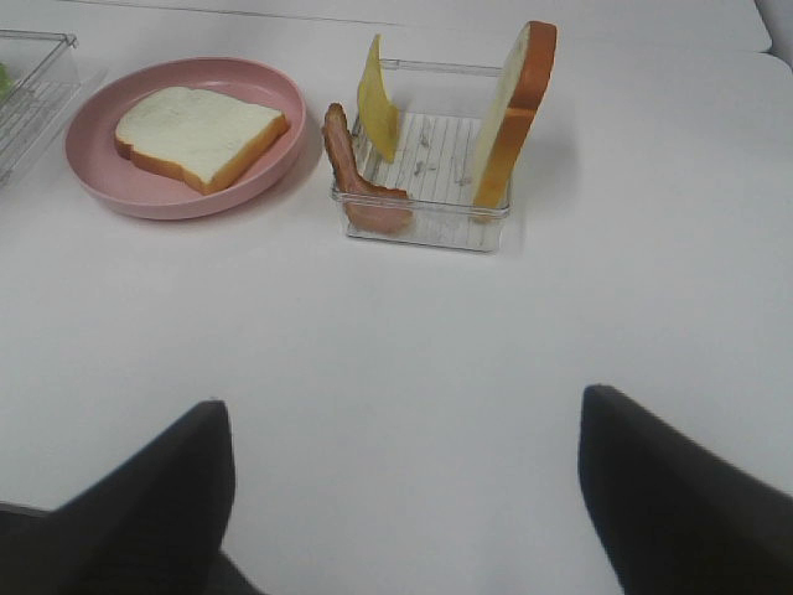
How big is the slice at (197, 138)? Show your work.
Actual size ≈ 12.8 cm
Edge pixels: (122, 116), (258, 157)
Size in the image = √((258 − 122)² + (157 − 116)²) = 142 px
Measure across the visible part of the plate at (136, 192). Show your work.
Actual size ≈ 19.7 cm
Edge pixels: (66, 156), (305, 121)
Size in the image = √((305 − 66)² + (156 − 121)²) = 242 px
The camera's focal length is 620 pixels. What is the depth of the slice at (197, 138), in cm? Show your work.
Depth = focal length × actual size / size in the image = 620 × 12.8 / 142 = 55.9 cm
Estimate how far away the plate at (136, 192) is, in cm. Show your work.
Depth = focal length × actual size / size in the image = 620 × 19.7 / 242 = 50.5 cm
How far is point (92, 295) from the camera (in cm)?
45.4
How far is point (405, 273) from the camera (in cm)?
46.5
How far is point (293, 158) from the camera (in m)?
0.53
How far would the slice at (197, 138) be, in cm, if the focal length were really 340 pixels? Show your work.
Depth = focal length × actual size / size in the image = 340 × 12.8 / 142 = 30.6 cm
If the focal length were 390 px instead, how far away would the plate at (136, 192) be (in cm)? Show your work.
Depth = focal length × actual size / size in the image = 390 × 19.7 / 242 = 31.7 cm
